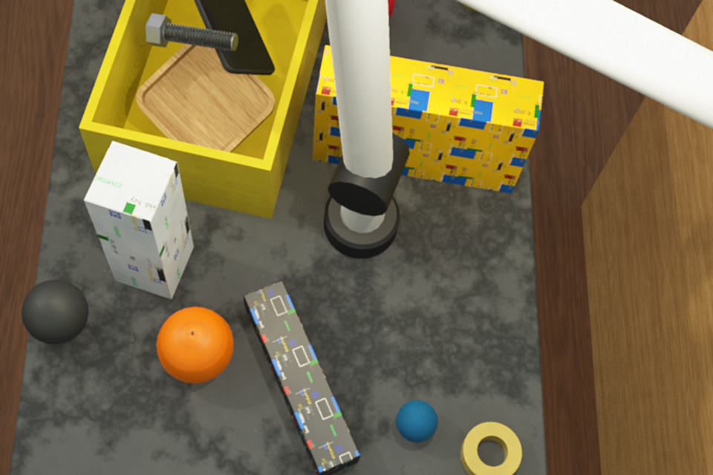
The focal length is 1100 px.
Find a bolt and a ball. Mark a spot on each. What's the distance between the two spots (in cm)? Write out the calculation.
Bolt: pixel (186, 35), depth ≈ 117.8 cm
Ball: pixel (417, 421), depth ≈ 110.0 cm
Offset across the image ≈ 46.8 cm
Depth offset = 117.8 − 110.0 = 7.8 cm
Distance = √(offset across the image² + depth offset²) = √(46.8² + 7.8²) = 47.4 cm
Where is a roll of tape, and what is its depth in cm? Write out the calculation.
Position in the image: (495, 435)
Edge pixels: (461, 448), (521, 448)
Apparent size = 521 − 461 = 60 px
Physical size ≈ 6.1 cm
Distance = focal length × physical size / apparent size = 1100 × 6.1 / 60 = 111.8 cm
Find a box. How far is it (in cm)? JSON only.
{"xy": [446, 122], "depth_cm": 113.1}
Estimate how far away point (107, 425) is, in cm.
112.2
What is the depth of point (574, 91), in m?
2.096
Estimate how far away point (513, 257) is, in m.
1.224
